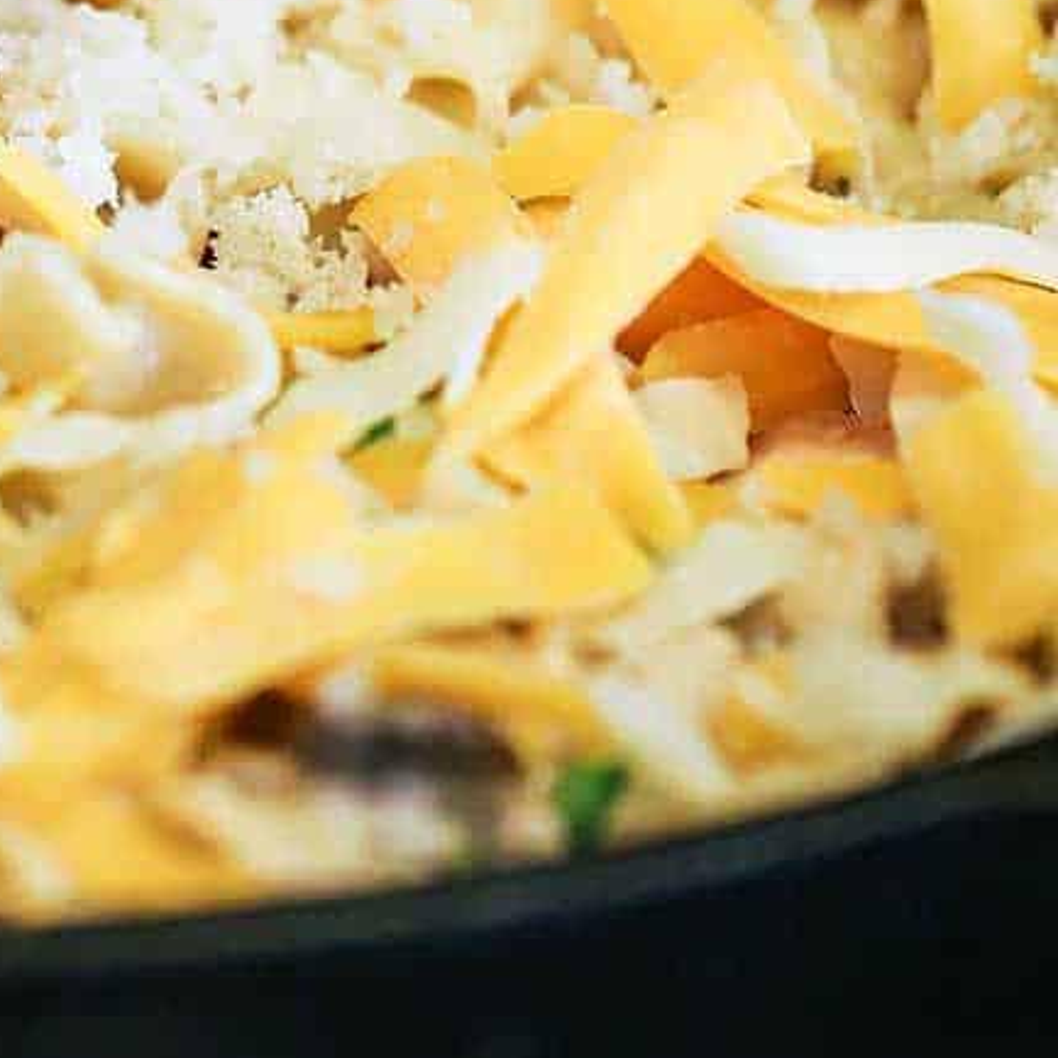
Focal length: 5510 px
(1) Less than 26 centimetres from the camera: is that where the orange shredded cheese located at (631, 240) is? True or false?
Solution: false
